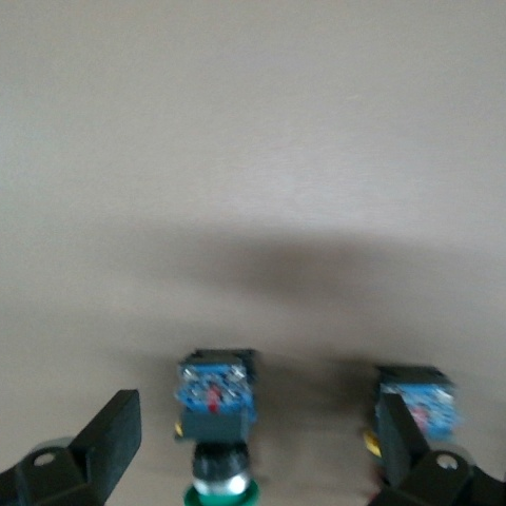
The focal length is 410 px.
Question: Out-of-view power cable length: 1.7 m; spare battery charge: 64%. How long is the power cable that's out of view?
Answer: The power cable is 1.7 m long.

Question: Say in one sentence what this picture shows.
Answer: Two small black-and-blue components, one with a green part at its end, sit on a plain pale surface near your black gripper jaws.

Question: how far do the fingers have to go forward to get to the green-capped button at (222,487)
Answer: 31mm

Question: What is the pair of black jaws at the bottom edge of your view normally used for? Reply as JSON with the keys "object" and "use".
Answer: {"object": "black gripper jaws", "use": "grasping and holding objects"}

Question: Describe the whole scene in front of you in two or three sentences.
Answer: Most of the view is a plain, pale greyish-beige surface with soft shadows across it. Near the bottom are two blocky black-and-blue components, and the left one has a dark collar, a silvery ring and a green part below it. Your black gripper jaws come in from the lower left and lower right, with the right jaw partly covering the other component.

Question: lateral offset of the green-capped button at (222,487) from the gripper fingers?
Answer: 22mm to the left

